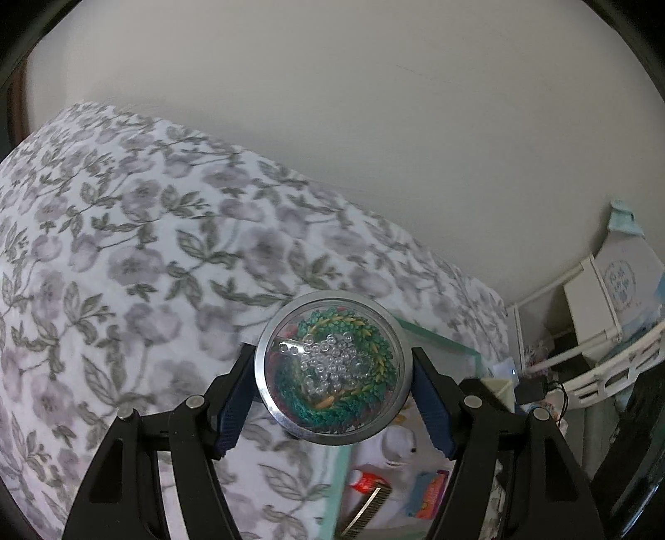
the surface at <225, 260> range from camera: 28.8 cm
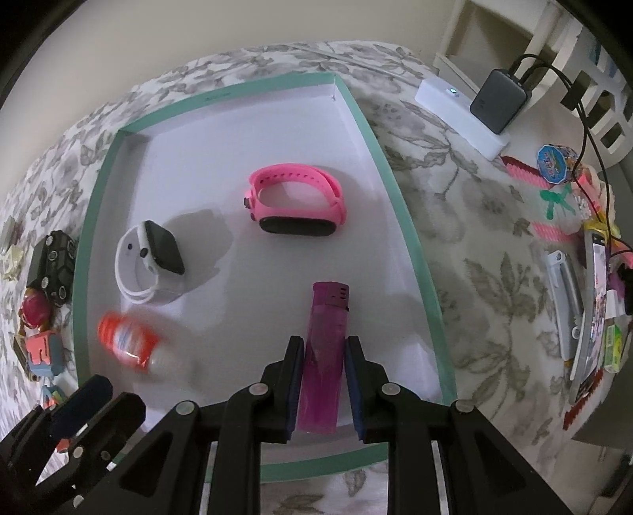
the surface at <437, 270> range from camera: 15.0 cm
